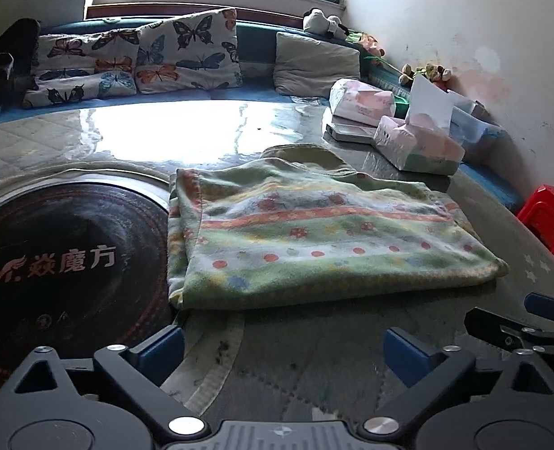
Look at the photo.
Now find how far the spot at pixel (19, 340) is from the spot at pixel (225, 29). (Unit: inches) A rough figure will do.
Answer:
75 inches.
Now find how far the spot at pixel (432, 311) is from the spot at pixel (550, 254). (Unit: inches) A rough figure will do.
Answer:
13 inches.
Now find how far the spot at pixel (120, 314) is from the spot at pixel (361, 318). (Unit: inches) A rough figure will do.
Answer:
7 inches.
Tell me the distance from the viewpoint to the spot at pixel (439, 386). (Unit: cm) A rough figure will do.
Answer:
7 centimetres.
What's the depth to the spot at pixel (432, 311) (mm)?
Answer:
250 millimetres.
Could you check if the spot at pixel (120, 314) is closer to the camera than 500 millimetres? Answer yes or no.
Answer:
Yes.
